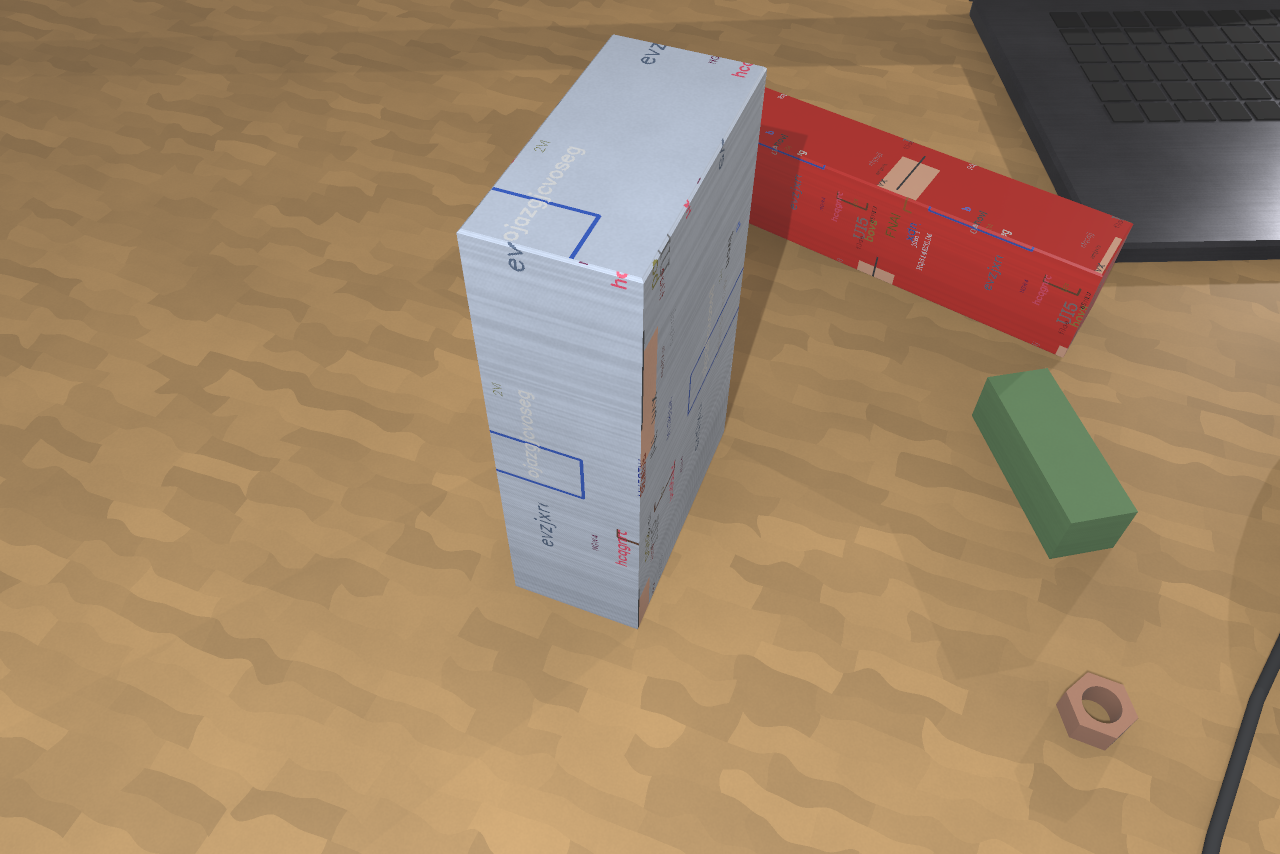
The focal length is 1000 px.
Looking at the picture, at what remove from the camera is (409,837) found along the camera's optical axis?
0.297 m

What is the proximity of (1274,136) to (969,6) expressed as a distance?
195 millimetres

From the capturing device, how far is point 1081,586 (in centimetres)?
35.4

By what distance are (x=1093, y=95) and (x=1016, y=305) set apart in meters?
0.188

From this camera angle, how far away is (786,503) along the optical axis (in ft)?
1.233

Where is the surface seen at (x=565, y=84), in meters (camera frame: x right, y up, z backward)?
(-0.042, 0.191, -0.556)

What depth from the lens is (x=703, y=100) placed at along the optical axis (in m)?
0.263

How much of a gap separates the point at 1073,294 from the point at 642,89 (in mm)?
224

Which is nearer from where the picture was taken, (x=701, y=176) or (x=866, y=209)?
(x=701, y=176)

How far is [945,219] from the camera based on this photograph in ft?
1.358

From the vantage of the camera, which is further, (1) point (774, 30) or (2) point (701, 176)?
(1) point (774, 30)

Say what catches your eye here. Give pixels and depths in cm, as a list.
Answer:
- block [1052,464]: 36.0 cm
- box [932,223]: 41.9 cm

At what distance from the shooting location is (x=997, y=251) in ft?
1.343

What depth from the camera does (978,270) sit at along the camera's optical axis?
1.380 ft

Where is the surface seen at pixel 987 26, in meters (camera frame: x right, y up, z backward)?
(0.202, 0.233, -0.579)

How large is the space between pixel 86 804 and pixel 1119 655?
33.4cm

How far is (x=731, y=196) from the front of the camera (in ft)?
0.917

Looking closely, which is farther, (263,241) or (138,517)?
(263,241)
